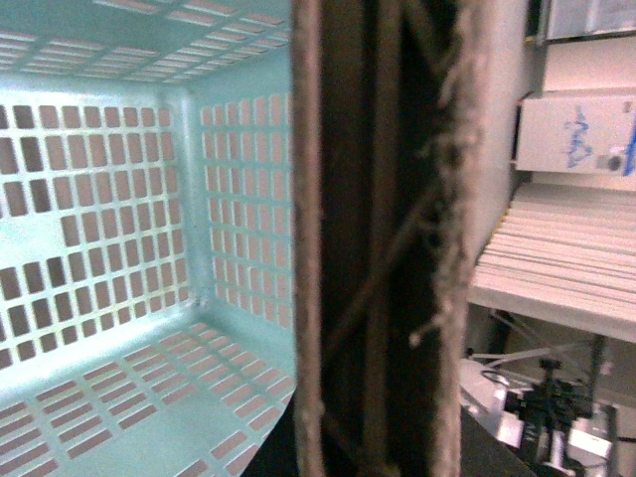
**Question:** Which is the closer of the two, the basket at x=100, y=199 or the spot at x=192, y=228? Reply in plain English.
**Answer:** The basket at x=100, y=199 sits closer.

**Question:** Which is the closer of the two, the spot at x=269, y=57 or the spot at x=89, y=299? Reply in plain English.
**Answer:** The spot at x=269, y=57 sits closer.

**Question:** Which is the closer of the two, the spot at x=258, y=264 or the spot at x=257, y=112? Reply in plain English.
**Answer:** The spot at x=257, y=112 sits closer.

